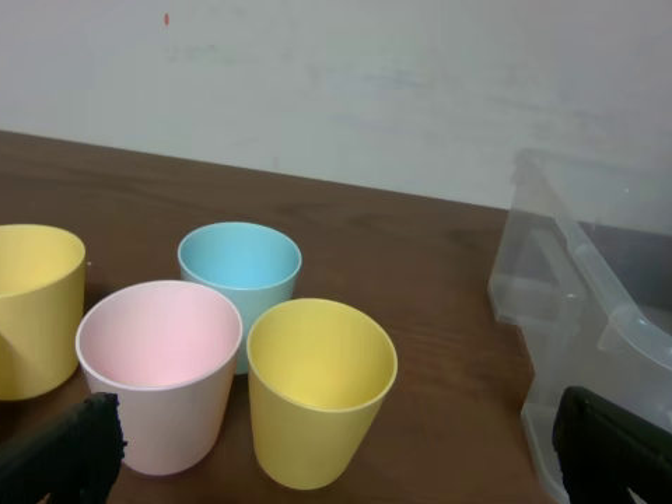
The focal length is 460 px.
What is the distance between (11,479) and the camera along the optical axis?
64 millimetres

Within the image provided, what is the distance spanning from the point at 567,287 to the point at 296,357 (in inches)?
7.04

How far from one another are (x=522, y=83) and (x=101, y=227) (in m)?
0.49

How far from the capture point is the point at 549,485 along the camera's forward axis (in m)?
0.28

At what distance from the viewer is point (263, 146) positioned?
23.04 inches

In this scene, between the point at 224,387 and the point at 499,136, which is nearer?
the point at 224,387

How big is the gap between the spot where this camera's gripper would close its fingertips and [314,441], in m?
0.13

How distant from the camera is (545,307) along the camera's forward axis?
0.35 meters

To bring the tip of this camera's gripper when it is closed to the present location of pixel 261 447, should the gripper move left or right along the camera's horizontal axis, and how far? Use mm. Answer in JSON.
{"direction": "left", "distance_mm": 37}

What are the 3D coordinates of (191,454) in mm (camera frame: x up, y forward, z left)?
(-107, 237, 77)

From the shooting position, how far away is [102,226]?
1.441 feet

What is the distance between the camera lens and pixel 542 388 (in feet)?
1.00

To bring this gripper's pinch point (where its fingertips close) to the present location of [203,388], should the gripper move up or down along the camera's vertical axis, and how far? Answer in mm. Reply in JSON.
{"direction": "down", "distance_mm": 27}

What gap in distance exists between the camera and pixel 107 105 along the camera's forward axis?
1.848 ft

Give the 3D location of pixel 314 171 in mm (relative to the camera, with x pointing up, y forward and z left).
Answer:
(106, 601, 29)

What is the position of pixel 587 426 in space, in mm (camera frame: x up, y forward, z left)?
(-32, 84, -47)

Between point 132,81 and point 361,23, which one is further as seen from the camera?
point 132,81

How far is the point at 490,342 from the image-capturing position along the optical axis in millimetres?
387

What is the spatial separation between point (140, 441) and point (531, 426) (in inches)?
9.68

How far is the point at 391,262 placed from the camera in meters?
0.47

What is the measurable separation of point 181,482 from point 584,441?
0.22 metres

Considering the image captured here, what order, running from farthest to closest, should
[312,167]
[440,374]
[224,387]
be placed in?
1. [312,167]
2. [440,374]
3. [224,387]

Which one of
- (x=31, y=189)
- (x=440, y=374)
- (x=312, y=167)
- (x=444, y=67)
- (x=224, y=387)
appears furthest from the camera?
(x=312, y=167)

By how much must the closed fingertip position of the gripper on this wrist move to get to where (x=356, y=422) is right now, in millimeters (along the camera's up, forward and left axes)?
(-44, 112, -12)

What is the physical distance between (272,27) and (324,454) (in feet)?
1.51

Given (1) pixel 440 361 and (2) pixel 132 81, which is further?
(2) pixel 132 81

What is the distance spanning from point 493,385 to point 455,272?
149 mm
